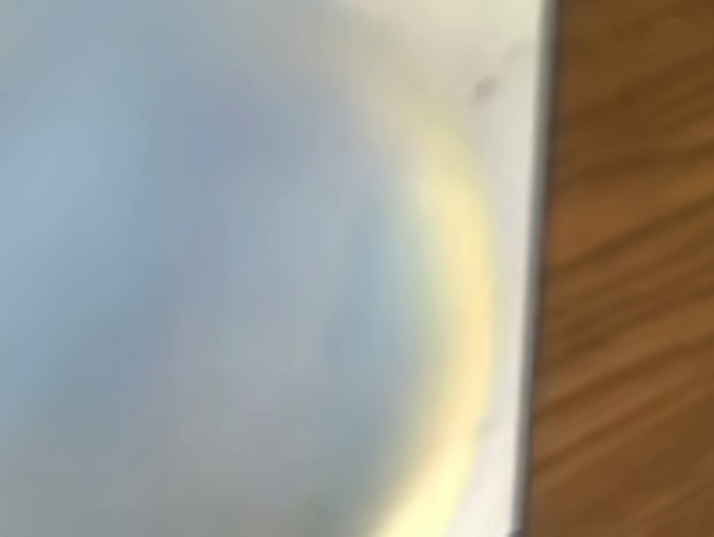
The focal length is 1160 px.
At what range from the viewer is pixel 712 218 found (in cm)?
18.1

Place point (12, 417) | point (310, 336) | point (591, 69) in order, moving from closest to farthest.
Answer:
point (12, 417) < point (310, 336) < point (591, 69)

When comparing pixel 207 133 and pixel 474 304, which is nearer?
pixel 207 133

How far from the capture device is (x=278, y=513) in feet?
0.41

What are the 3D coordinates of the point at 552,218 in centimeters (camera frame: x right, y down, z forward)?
(2.5, -0.6, 15.2)

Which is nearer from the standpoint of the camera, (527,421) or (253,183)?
(253,183)

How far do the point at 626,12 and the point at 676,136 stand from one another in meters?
0.03

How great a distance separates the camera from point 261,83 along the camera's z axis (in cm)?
10.5

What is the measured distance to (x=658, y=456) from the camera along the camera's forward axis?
7.74 inches

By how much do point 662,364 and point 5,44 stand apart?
129 mm

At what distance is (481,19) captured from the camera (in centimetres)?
12.1

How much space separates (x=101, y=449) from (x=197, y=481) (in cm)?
1.3

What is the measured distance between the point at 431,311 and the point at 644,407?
0.07 m

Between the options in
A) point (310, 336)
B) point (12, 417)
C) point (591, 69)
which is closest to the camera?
point (12, 417)

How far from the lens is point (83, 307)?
0.329 ft

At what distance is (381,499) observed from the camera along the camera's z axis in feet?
0.45

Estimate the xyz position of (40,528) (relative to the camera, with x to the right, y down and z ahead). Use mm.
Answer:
(-29, 24, 105)

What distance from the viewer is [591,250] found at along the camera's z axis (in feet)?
0.53

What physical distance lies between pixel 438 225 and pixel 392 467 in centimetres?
3.0

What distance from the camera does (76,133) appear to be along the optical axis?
9.4 centimetres

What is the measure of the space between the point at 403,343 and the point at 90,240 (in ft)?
0.15

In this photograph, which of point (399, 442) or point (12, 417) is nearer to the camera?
point (12, 417)

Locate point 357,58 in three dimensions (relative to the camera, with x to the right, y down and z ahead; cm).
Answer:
(0.0, -2.0, 11.2)
